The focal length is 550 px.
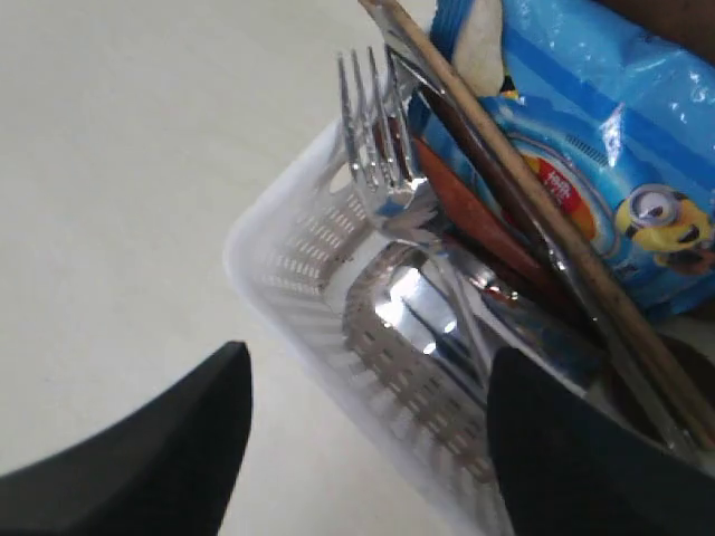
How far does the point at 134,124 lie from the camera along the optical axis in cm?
29.2

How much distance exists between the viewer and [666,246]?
16.1 centimetres

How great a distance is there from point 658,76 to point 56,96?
0.957 ft

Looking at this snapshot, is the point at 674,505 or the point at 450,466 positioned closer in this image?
the point at 674,505

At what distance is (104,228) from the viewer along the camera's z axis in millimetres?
283

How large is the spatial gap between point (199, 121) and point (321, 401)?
15.5 cm

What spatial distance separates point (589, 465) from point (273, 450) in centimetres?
20.1

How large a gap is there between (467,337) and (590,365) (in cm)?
4.4

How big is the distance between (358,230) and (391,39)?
0.103 m

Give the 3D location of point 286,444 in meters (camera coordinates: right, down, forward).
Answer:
(-0.032, 0.090, 0.251)

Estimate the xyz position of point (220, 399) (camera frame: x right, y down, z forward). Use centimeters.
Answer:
(-2.4, 2.7, 9.7)

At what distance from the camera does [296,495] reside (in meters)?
0.246

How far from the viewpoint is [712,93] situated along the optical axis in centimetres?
13.8

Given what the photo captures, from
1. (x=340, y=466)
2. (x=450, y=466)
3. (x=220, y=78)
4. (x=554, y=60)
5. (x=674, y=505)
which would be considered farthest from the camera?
(x=220, y=78)

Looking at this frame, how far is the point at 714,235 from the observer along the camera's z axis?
150 mm

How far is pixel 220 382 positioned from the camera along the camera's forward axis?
0.318 ft

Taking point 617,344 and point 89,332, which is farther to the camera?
point 89,332

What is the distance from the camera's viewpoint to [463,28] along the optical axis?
0.170 meters

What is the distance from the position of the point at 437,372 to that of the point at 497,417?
91 millimetres

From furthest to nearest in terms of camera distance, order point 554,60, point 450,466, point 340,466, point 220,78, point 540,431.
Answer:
1. point 220,78
2. point 340,466
3. point 450,466
4. point 554,60
5. point 540,431

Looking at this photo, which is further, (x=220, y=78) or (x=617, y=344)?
(x=220, y=78)

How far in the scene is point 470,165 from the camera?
0.646 feet

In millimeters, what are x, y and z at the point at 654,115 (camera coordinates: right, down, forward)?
(78, -34, 145)
